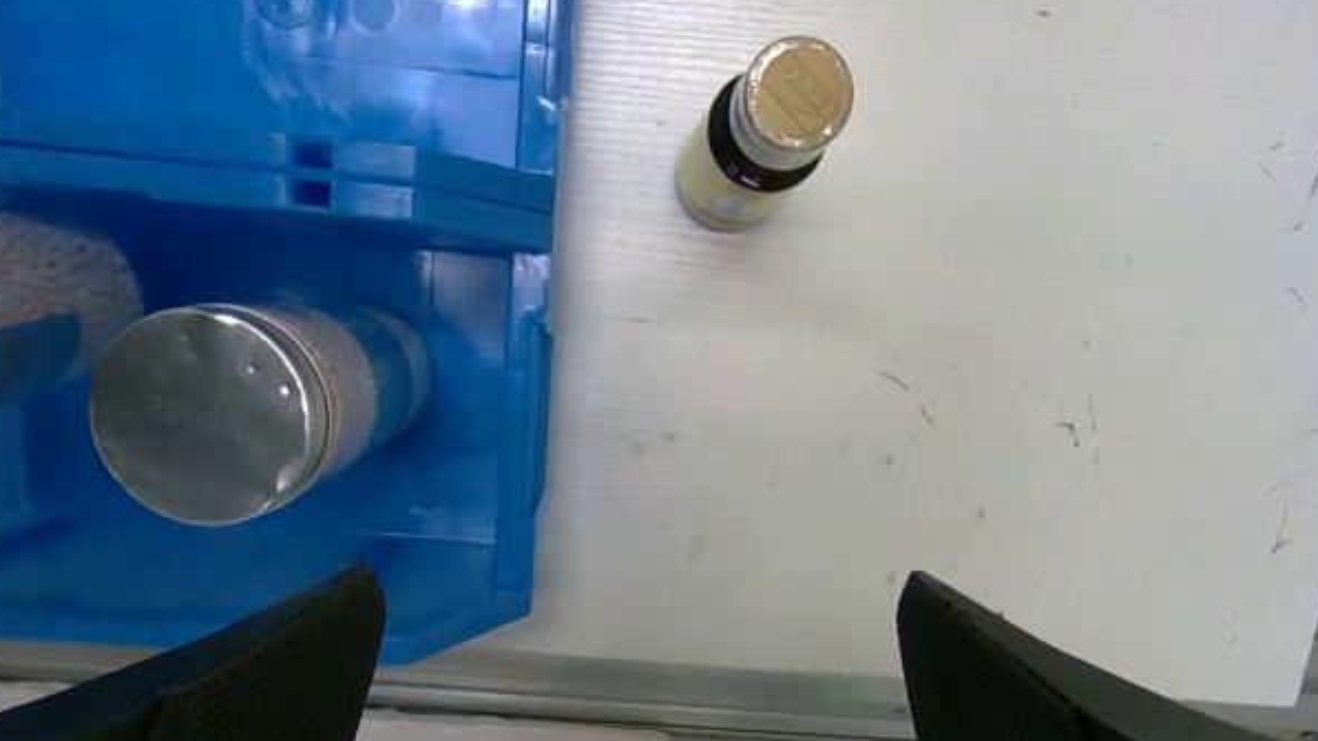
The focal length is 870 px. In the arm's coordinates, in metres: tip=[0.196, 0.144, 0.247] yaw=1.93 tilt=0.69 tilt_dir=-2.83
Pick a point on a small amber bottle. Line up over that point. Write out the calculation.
Small amber bottle: at (759, 140)
Where the gripper would land: (639, 428)
Gap right in the image ≈ 0.030 m
Gap up in the image ≈ 0.092 m
Image right, in the arm's axes = (cos(yaw), sin(yaw)) = (cos(1.93), sin(1.93)) = (-0.352, 0.936)
Image up, in the arm's axes = (-sin(yaw), cos(yaw)) = (-0.936, -0.352)
Move = gap right × image right + gap up × image up = 0.030 × (-0.352, 0.936) + 0.092 × (-0.936, -0.352) = (-0.097, -0.004) m
Goal = tip + move = (0.196, 0.144) + (-0.097, -0.004) = (0.099, 0.140) m
Length of the move = √((-0.097)² + (-0.004)²) = 0.097 m
Lined up already (within 0.02 m)? 0.097 ≥ 0.02, so no
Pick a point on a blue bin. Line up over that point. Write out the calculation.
Blue bin: at (357, 155)
Where the gripper would land: (639, 428)
Gap right in the image ≈ -0.083 m
Gap up in the image ≈ 0.093 m
Image right, in the arm's axes = (cos(yaw), sin(yaw)) = (cos(1.93), sin(1.93)) = (-0.352, 0.936)
Image up, in the arm's axes = (-sin(yaw), cos(yaw)) = (-0.936, -0.352)
Move = gap right × image right + gap up × image up = -0.083 × (-0.352, 0.936) + 0.093 × (-0.936, -0.352) = (-0.058, -0.110) m
Goal = tip + move = (0.196, 0.144) + (-0.058, -0.110) = (0.138, 0.034) m
Length of the move = √((-0.058)² + (-0.110)²) = 0.124 m
Lined up already (within 0.02 m)? 0.124 ≥ 0.02, so no
